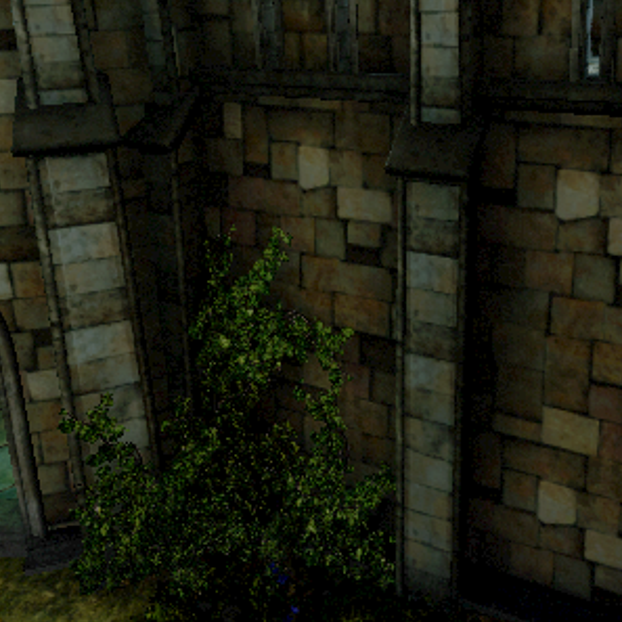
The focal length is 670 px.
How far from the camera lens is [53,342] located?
8312mm

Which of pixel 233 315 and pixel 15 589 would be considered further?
pixel 15 589

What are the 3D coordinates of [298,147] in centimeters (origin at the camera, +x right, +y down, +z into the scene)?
(-13, -194, 778)

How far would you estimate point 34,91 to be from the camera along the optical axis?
7.51 m

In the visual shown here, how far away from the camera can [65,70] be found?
295 inches

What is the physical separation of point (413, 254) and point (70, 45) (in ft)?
14.3

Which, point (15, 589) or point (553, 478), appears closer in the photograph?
point (553, 478)

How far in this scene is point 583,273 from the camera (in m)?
6.47

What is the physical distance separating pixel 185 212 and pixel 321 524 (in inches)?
165

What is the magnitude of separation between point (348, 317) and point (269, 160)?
211 centimetres

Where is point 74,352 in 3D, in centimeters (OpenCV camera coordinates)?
(-260, 37, 841)

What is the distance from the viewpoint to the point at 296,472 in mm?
8902

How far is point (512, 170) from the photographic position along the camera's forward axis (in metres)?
6.49

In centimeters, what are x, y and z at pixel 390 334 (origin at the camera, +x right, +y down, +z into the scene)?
(97, 23, 798)

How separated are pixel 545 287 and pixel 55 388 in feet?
20.0

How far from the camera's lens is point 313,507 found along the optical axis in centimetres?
893

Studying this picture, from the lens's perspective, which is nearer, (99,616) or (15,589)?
(99,616)

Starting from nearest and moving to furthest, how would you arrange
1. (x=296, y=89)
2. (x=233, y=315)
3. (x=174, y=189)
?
(x=296, y=89) < (x=174, y=189) < (x=233, y=315)

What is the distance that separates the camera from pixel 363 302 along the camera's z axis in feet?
26.4

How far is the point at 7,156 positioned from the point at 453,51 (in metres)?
5.23

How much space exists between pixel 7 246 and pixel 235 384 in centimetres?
325

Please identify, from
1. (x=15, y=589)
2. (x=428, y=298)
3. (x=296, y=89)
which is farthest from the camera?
(x=15, y=589)

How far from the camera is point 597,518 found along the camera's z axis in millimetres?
7356
